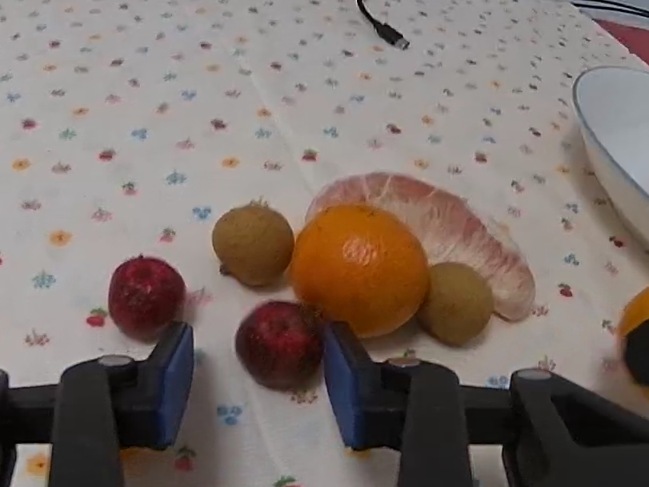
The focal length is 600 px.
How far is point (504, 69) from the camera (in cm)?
37.7
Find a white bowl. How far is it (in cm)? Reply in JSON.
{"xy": [638, 120], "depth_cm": 31.5}
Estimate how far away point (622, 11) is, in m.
0.59
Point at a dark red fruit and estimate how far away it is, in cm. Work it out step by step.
Location: (278, 337)
Edge pixels: (278, 300), (278, 388)
Size in pixels = 388 - 300 = 88 px
True size ~ 2.5 cm
Distance from the camera = focal length * true size / size in pixels = 600 * 2.5 / 88 = 17.0 cm
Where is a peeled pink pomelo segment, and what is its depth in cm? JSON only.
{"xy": [448, 228], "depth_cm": 21.2}
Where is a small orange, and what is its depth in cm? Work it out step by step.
Location: (358, 265)
Edge pixels: (301, 230), (421, 303)
Size in pixels = sqrt((421 - 301)**2 + (303 - 230)**2) = 140 px
True size ~ 4.3 cm
Distance from the camera = focal length * true size / size in pixels = 600 * 4.3 / 140 = 18.4 cm
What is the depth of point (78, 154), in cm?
24.6
